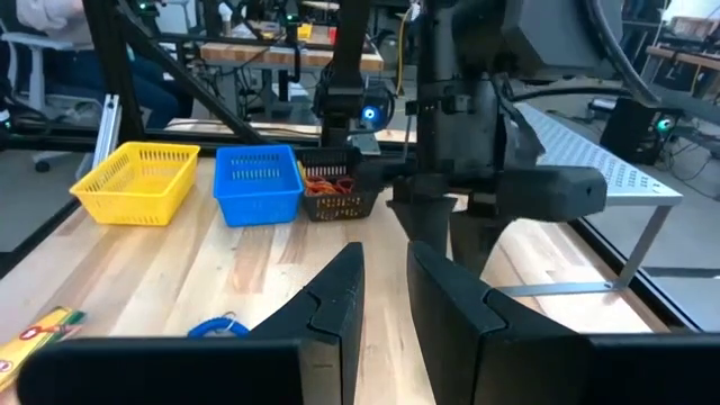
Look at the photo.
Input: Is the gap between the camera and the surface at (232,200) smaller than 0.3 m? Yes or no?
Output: No
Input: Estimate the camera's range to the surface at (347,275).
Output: Approx. 0.082 m
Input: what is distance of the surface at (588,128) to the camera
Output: Approx. 3.516 m
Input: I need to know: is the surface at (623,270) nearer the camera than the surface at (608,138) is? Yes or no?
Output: Yes
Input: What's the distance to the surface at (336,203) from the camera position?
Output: Approx. 0.506 m
